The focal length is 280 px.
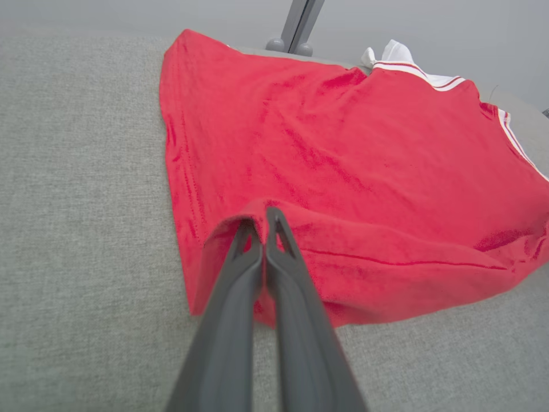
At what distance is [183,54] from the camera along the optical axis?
24.2 cm

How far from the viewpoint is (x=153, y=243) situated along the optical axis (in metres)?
0.155

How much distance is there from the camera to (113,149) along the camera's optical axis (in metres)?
0.180

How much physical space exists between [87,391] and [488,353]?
23.2cm

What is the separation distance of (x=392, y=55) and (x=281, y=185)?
0.967 ft

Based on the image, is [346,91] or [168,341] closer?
[168,341]

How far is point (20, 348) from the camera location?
117 millimetres

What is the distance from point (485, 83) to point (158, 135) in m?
0.975

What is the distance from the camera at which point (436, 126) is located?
12.02 inches

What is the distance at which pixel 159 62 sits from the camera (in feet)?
0.810

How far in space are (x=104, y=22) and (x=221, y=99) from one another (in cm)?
44.4

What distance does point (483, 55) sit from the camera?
0.711m

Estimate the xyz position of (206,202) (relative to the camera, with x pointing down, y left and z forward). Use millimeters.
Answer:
(-2, 42, 174)

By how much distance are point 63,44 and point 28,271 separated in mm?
209

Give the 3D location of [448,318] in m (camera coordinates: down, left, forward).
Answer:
(0.074, -0.114, 0.185)

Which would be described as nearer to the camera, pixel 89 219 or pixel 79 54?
pixel 89 219

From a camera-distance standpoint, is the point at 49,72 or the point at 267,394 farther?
the point at 49,72

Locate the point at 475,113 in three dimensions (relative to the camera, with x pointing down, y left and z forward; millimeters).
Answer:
(-117, -254, 348)

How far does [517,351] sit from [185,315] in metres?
0.225

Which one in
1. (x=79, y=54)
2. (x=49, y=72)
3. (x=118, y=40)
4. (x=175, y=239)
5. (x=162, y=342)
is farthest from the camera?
(x=118, y=40)

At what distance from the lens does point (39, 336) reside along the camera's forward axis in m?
0.121

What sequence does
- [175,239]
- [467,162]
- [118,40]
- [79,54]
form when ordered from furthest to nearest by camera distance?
[467,162], [118,40], [79,54], [175,239]

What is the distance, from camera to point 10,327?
0.119 m
